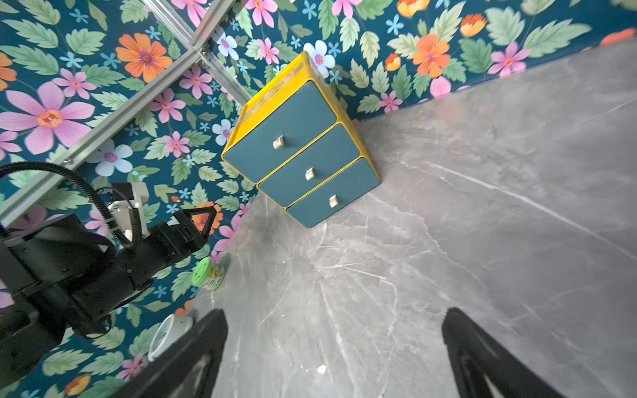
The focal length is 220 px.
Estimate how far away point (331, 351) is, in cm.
30.8
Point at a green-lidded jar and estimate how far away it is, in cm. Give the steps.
Location: (209, 274)
Edges: (195, 267), (220, 284)
Size in pixels = √((220 − 195)² + (284 − 267)²) = 30 px
True size ≈ 8.2 cm
Distance from the camera = focal length × true size / size in pixels = 220 × 8.2 / 30 = 60.1 cm
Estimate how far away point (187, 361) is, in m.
0.07
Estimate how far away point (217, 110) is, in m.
0.75
